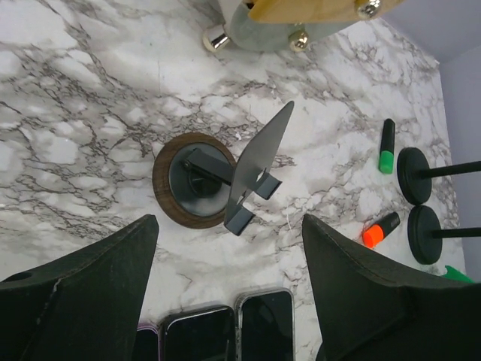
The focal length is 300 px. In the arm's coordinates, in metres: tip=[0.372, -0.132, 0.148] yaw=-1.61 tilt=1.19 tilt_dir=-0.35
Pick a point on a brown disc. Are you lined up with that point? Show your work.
Brown disc: at (191, 221)
Spot straight below the gripper: (141, 232)
Offset right in the image: about 0.046 m
Offset up in the image: about 0.011 m
Image right, in the arm's axes = (cos(yaw), sin(yaw)) = (cos(-1.61), sin(-1.61)) = (-0.039, -0.999)
Image up, in the arm's axes = (-sin(yaw), cos(yaw)) = (0.999, -0.039)
Move = offset right * image right + offset up * image up = 0.046 * (-0.039, -0.999) + 0.011 * (0.999, -0.039) = (0.009, -0.046) m
Target = tip + move = (0.372, -0.132) + (0.009, -0.046) = (0.381, -0.178) m
Distance to move = sqrt(0.009^2 + (-0.046)^2) = 0.047 m
Lined up (within 0.02 m)? 0.047 >= 0.02, so no
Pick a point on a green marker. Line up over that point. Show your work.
Green marker: at (386, 152)
Spot straight below the gripper: (141, 232)
Offset right in the image: about 0.398 m
Offset up in the image: about 0.144 m
Image right, in the arm's axes = (cos(yaw), sin(yaw)) = (cos(-1.61), sin(-1.61)) = (-0.039, -0.999)
Image up, in the arm's axes = (-sin(yaw), cos(yaw)) = (0.999, -0.039)
Move = offset right * image right + offset up * image up = 0.398 * (-0.039, -0.999) + 0.144 * (0.999, -0.039) = (0.128, -0.403) m
Target = tip + move = (0.372, -0.132) + (0.128, -0.403) = (0.500, -0.535) m
Distance to move = sqrt(0.128^2 + (-0.403)^2) = 0.423 m
Lined up already (within 0.02 m)? 0.423 >= 0.02, so no
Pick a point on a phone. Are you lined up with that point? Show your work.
Phone: at (266, 311)
Spot straight below the gripper: (141, 232)
Offset right in the image: about 0.132 m
Offset up in the image: about -0.078 m
Image right, in the arm's axes = (cos(yaw), sin(yaw)) = (cos(-1.61), sin(-1.61)) = (-0.039, -0.999)
Image up, in the arm's axes = (-sin(yaw), cos(yaw)) = (0.999, -0.039)
Move = offset right * image right + offset up * image up = 0.132 * (-0.039, -0.999) + (-0.078) * (0.999, -0.039) = (-0.083, -0.129) m
Target = tip + move = (0.372, -0.132) + (-0.083, -0.129) = (0.289, -0.261) m
Distance to move = sqrt((-0.083)^2 + (-0.129)^2) = 0.153 m
Lined up (within 0.02 m)? 0.153 >= 0.02, so no
